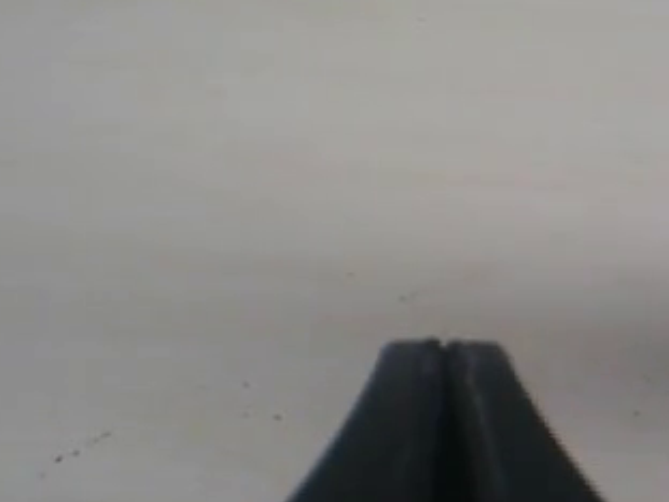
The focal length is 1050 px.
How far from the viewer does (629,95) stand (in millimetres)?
483

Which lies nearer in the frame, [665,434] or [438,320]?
[665,434]

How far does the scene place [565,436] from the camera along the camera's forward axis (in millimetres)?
335

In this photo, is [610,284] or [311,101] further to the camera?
[311,101]

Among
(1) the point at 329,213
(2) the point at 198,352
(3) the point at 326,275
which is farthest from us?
(1) the point at 329,213

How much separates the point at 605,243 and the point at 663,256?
2.2 centimetres

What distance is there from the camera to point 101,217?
0.418 meters

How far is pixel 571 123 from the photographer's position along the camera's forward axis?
46.4 cm

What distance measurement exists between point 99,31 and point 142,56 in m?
0.033

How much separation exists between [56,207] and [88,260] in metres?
0.036

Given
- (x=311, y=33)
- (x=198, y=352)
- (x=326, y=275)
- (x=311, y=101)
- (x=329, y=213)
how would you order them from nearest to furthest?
(x=198, y=352) → (x=326, y=275) → (x=329, y=213) → (x=311, y=101) → (x=311, y=33)

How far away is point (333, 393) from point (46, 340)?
0.099m

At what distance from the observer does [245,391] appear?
1.154 ft

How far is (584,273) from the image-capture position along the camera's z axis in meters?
0.391

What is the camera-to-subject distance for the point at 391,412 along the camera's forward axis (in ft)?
0.324

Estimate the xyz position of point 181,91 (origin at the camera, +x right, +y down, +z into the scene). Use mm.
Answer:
(-69, -73, 484)

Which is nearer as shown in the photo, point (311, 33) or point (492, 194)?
point (492, 194)

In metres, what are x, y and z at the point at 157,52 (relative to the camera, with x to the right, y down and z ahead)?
(-0.084, -0.095, 0.508)

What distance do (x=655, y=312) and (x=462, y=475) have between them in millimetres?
301

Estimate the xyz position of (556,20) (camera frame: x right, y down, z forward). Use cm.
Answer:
(11.6, -12.0, 53.7)

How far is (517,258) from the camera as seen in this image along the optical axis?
0.397 m

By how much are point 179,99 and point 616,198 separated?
0.198m

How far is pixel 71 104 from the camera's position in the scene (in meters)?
0.476
